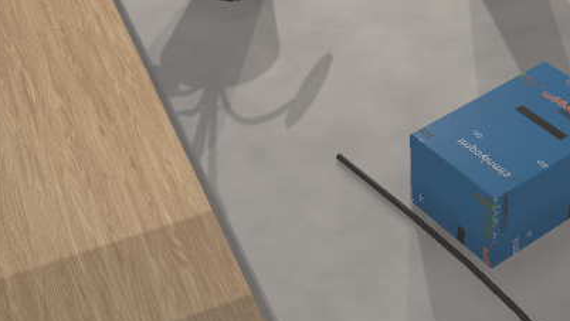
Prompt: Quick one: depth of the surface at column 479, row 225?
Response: ~26.3 inches.

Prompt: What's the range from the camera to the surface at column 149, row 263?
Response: ~61.7 inches.

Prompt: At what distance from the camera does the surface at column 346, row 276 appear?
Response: ~27.1 inches.

